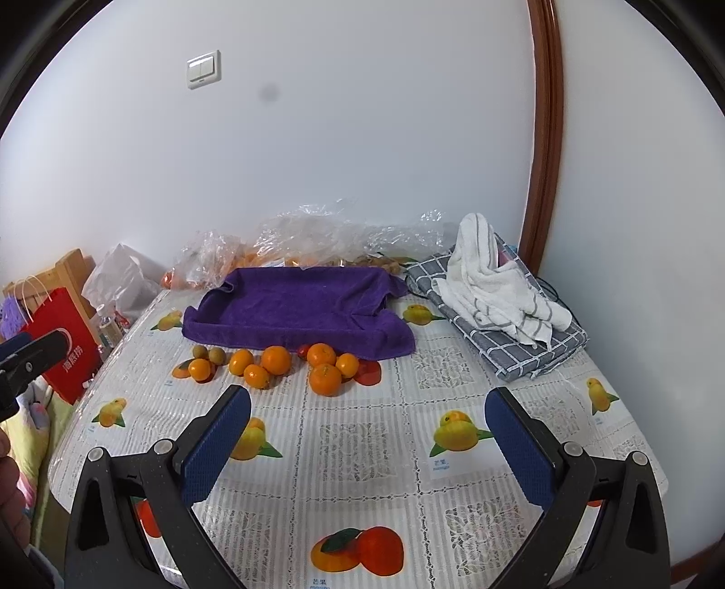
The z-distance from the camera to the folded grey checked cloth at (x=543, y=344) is 14.5 inches.
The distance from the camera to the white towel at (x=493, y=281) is 15.9 inches.
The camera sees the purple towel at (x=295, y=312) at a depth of 18.9 inches.
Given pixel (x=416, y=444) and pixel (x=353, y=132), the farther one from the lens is pixel (x=353, y=132).
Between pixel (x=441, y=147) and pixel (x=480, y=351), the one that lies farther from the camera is pixel (x=441, y=147).
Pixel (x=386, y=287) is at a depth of 19.5 inches.
